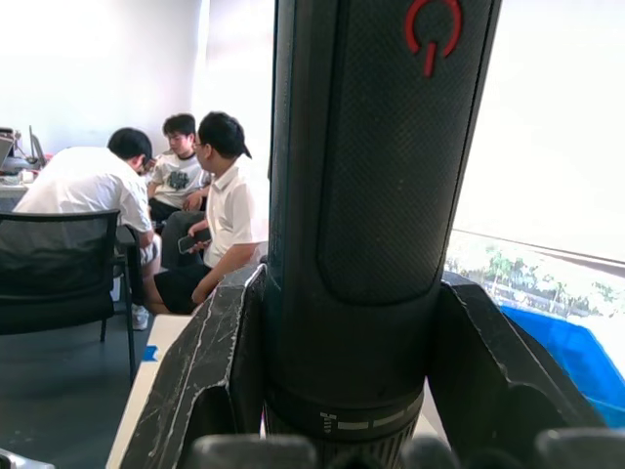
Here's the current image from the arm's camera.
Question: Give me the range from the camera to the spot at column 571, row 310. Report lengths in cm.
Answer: Maybe 105.5 cm.

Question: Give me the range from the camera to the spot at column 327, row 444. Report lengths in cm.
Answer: Maybe 8.0 cm.

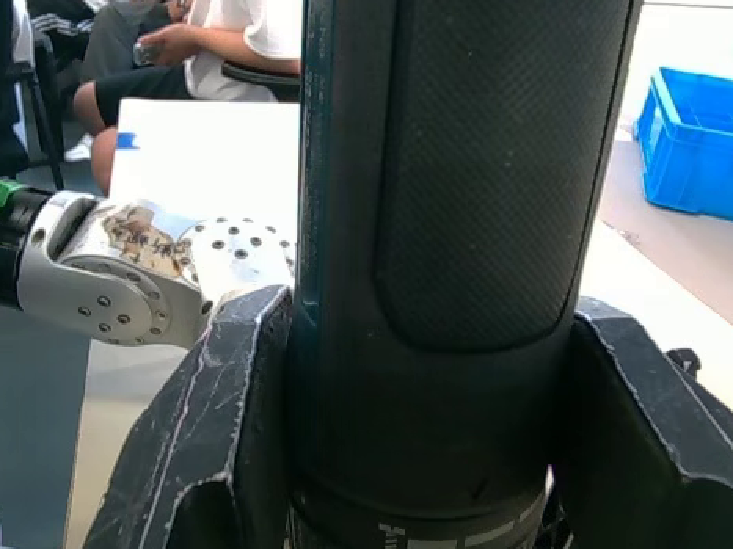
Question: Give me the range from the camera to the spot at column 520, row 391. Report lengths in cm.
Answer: Maybe 7.3 cm.

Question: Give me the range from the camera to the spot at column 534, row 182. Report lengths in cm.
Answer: Maybe 6.1 cm.

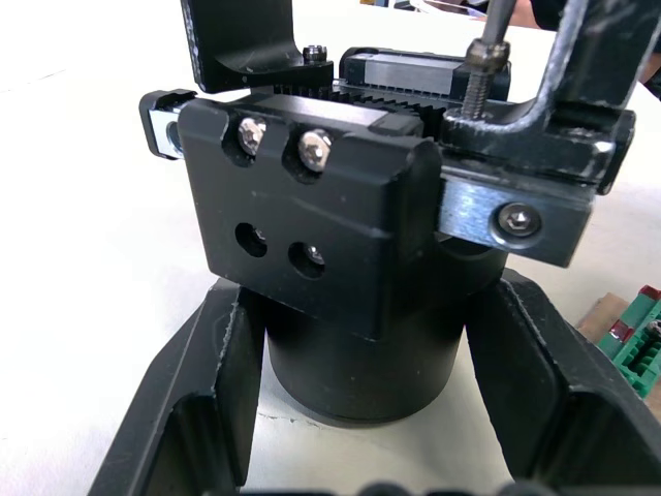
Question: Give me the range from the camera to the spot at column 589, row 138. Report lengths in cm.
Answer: Maybe 5.2 cm.

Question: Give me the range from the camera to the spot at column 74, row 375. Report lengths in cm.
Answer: Maybe 9.5 cm.

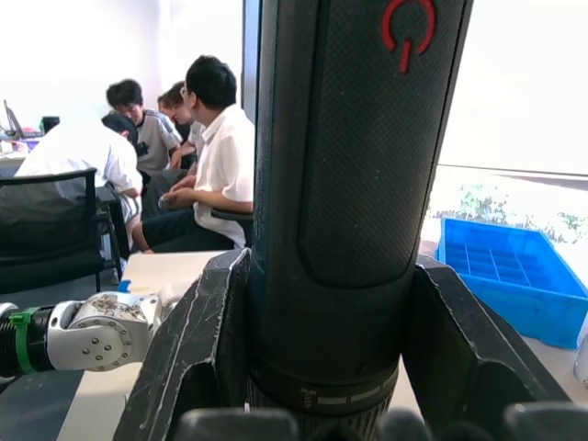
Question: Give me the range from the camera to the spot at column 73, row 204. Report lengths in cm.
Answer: Maybe 128.5 cm.

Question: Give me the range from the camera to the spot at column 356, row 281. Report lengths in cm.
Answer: Maybe 6.6 cm.

